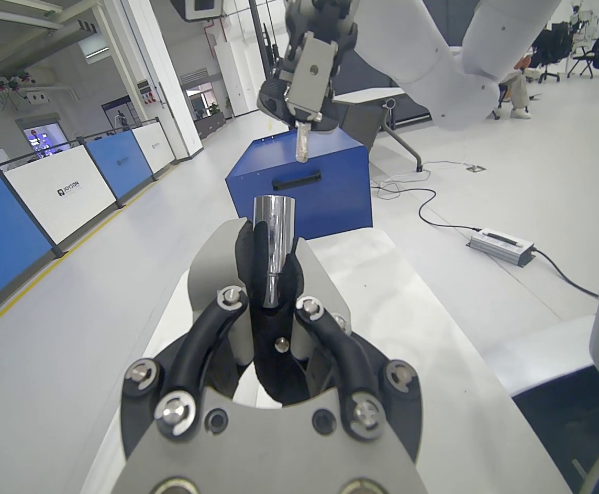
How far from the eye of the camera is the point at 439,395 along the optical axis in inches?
13.59

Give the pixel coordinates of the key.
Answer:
[300, 145]

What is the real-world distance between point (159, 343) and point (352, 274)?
45.1 cm

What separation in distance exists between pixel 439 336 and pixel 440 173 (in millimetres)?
2400

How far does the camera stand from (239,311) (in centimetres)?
8.2

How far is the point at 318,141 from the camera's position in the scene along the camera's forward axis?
2.876ft

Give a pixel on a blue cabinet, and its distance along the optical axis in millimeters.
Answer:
[331,183], 727 millimeters

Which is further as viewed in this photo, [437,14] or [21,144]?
[21,144]

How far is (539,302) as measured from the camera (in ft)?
3.63

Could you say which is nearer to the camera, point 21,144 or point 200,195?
point 200,195

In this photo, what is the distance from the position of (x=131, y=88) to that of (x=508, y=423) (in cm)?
636.9

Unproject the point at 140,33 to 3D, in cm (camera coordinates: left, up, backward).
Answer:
(278.2, 378.6, -390.8)

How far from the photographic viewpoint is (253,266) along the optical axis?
0.11 metres

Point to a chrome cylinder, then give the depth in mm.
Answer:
(273, 242), 110 mm

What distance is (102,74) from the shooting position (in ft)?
14.91

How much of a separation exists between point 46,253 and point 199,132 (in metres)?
5.81

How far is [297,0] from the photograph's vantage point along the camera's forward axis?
16.3 centimetres

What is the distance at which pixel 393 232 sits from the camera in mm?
1777

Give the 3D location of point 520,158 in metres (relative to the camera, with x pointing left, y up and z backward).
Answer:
(-2.006, 0.805, -2.333)

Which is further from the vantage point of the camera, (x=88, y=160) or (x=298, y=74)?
(x=88, y=160)
